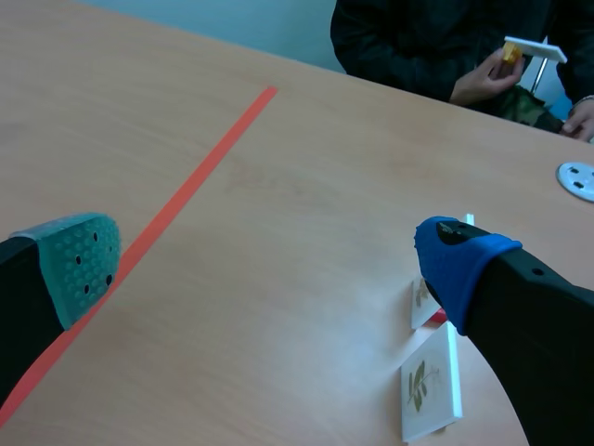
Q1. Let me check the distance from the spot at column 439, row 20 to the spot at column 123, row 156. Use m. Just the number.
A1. 0.644

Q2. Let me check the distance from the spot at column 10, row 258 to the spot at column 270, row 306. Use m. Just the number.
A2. 0.294

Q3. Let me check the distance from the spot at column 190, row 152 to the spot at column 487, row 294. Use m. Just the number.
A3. 0.446

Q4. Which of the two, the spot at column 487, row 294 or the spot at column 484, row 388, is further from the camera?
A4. spot at column 484, row 388

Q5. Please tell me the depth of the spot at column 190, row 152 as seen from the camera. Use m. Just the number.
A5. 0.474

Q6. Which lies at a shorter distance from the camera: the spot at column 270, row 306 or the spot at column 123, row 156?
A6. spot at column 270, row 306

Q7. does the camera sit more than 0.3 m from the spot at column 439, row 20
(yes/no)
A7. yes

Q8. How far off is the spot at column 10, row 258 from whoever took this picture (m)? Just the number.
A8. 0.076

